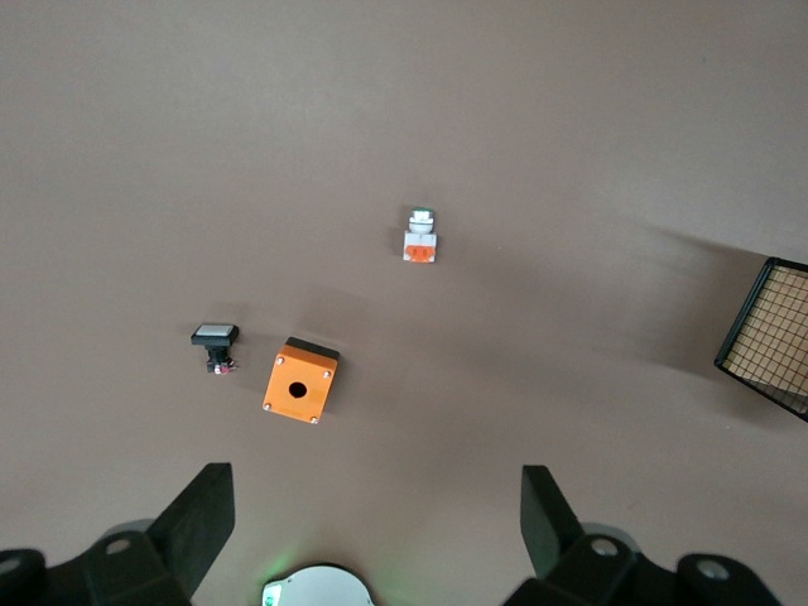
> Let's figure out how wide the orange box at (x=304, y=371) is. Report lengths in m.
0.070 m
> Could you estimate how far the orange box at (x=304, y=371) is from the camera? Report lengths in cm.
58.9 cm
